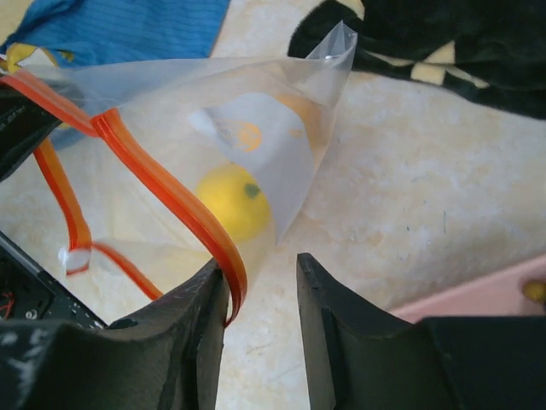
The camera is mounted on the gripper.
How far from the camera would you say the point at (x=107, y=320) is? Tell me briefly.
Looking through the camera, the point at (x=107, y=320) is about 0.447 meters away.
How far from the camera would you say the point at (x=36, y=141) is? Tell me briefly.
Looking through the camera, the point at (x=36, y=141) is about 0.215 meters away.
How far from the camera would you say the point at (x=280, y=335) is? Tell me briefly.
Looking through the camera, the point at (x=280, y=335) is about 0.389 meters away.
How far from the camera would you say the point at (x=399, y=396) is? Tell me briefly.
Looking through the camera, the point at (x=399, y=396) is about 0.046 meters away.
How far from the camera would you say the point at (x=184, y=332) is? Tell me briefly.
Looking through the camera, the point at (x=184, y=332) is about 0.069 meters away.
